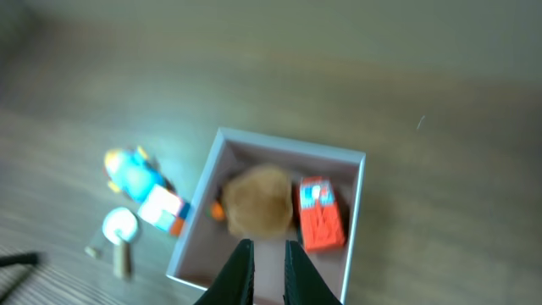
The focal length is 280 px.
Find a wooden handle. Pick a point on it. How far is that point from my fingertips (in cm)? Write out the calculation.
Where the fingertips would meet: at (267, 252), depth ≈ 9.5 cm
Wooden handle: at (121, 255), depth ≈ 41.1 cm
Forward = object depth - fingertip depth = 41.1 - 9.5 = 31.6 cm
Right of the fingertips ≈ -22.1 cm
Down from the fingertips ≈ 12.2 cm
Total distance = sqrt(forward^2 + right^2 + down^2) = sqrt(31.6^2 + (-22.1)^2 + 12.2^2) = 40.4 cm
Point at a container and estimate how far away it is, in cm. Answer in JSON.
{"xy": [243, 149], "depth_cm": 39.0}
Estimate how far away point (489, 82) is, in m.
0.45
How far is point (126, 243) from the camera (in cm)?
41.8
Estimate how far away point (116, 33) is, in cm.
62.4
